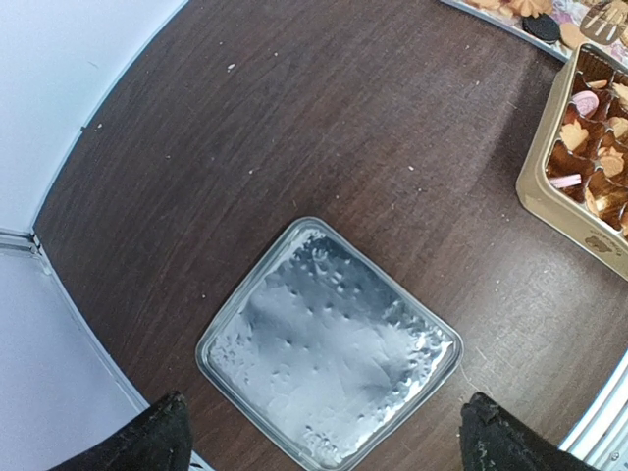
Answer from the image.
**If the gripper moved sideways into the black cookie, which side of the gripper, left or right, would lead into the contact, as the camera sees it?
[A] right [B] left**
A

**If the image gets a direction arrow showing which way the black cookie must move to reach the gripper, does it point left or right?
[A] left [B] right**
A

